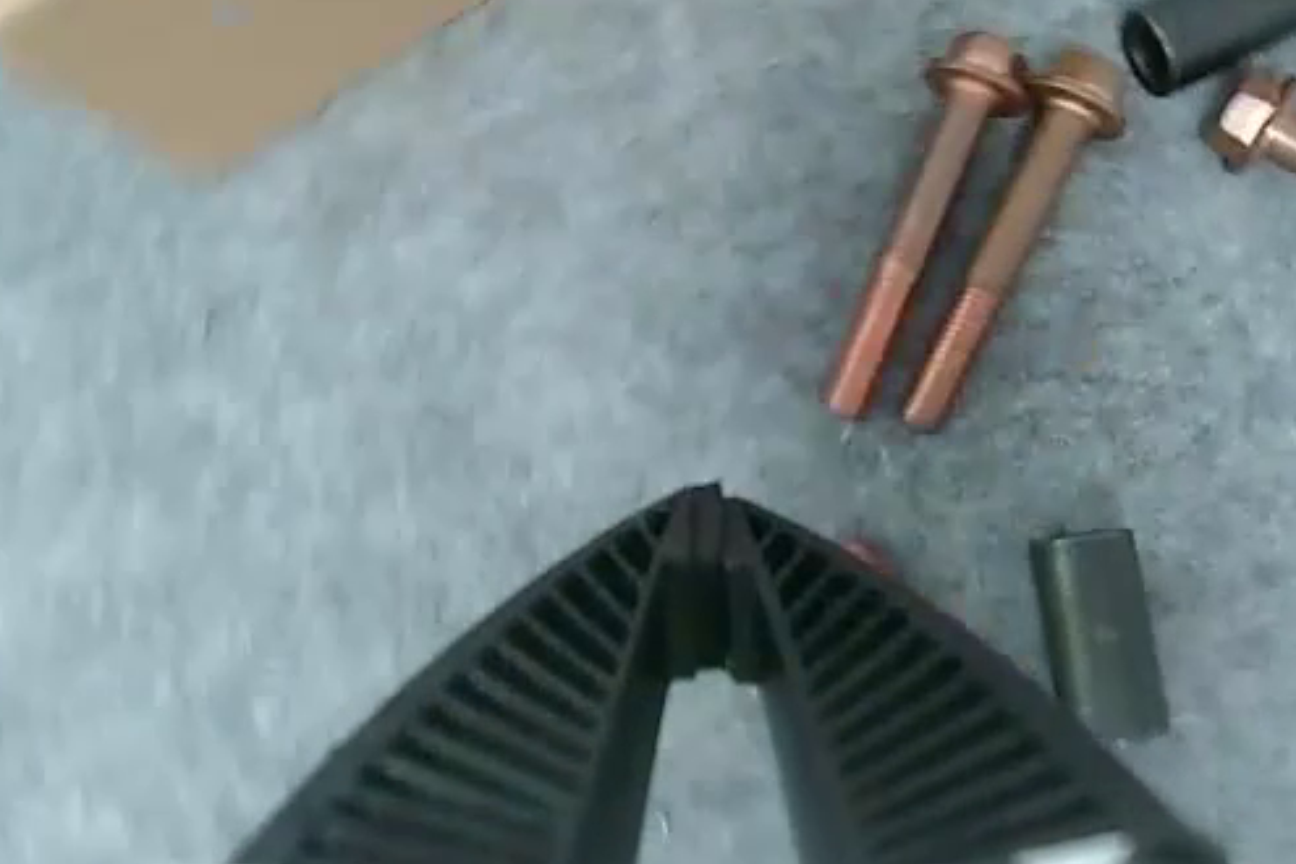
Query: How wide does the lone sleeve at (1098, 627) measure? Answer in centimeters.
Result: 1.8 centimeters.
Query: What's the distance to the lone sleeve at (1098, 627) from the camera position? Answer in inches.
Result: 7.8 inches.
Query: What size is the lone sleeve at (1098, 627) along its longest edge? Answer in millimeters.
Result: 34 millimeters.
